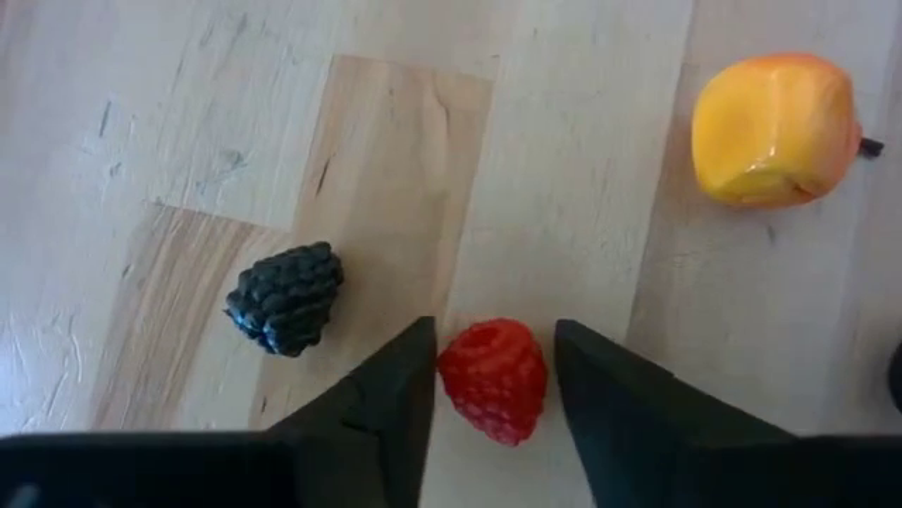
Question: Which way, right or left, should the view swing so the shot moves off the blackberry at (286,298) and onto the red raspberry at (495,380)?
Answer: right

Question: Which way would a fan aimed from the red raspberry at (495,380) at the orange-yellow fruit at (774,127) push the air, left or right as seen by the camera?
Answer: right

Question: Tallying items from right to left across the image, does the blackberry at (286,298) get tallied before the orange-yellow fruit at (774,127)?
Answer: no

